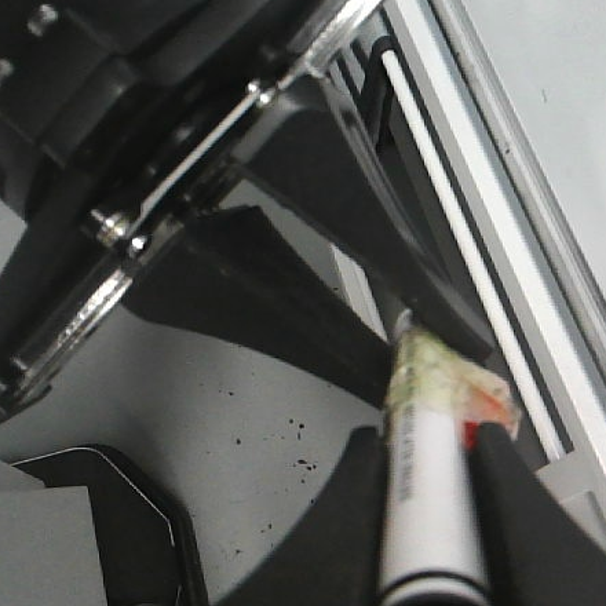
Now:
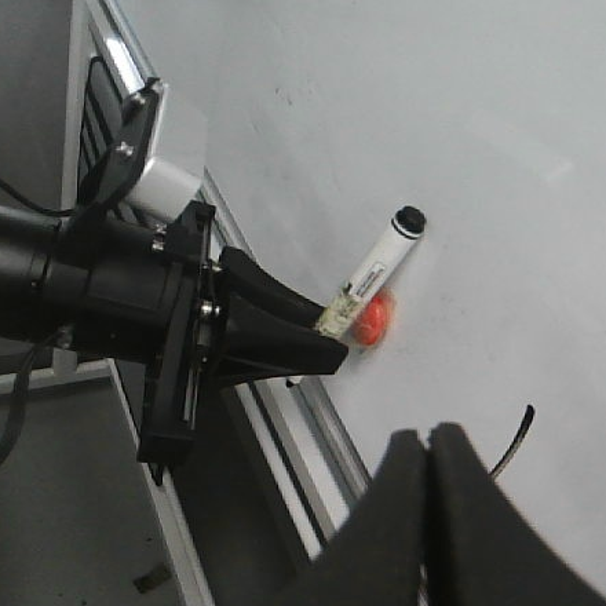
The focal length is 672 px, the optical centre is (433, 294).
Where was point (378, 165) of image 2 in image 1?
out of view
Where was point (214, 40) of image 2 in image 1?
out of view
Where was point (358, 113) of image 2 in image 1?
out of view
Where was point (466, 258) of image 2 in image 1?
out of view
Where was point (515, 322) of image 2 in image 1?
out of view
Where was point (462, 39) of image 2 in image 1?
out of view
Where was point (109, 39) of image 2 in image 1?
out of view
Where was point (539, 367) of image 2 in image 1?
out of view
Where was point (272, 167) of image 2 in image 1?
out of view
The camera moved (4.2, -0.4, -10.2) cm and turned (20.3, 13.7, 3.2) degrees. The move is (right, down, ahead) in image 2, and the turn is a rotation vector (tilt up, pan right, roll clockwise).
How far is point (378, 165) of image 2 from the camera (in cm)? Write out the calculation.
In image 1: out of view, so can't triangulate
Estimated depth ≈ 33.8 cm
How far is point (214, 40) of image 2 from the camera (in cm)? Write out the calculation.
In image 1: out of view, so can't triangulate
Estimated depth ≈ 48.9 cm
